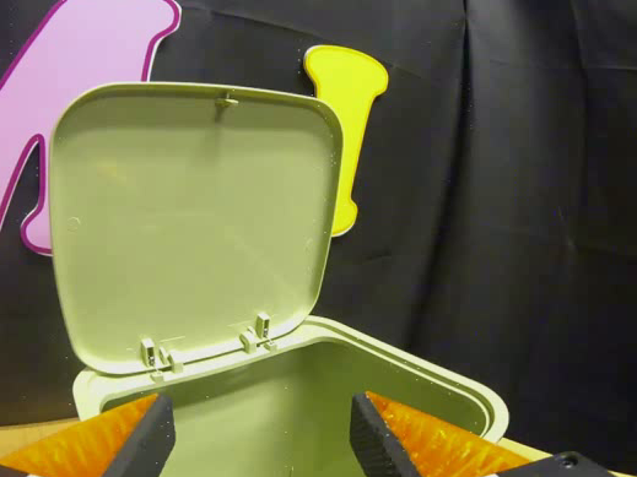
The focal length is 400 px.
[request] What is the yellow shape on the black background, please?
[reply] A decorative cut-out that looks like a letter I
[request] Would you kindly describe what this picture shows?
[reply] A gripper with orange-lined fingers is over an open pale green bin with its hinged lid raised, in front of a black cloth backdrop with pink and yellow letter-like shapes.
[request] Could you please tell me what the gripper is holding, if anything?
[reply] The gripper doesn't appear to be holding anything; its jaws are apart.
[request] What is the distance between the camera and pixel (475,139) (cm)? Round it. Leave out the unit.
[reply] 71
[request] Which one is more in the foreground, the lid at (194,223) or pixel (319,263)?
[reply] lid at (194,223)
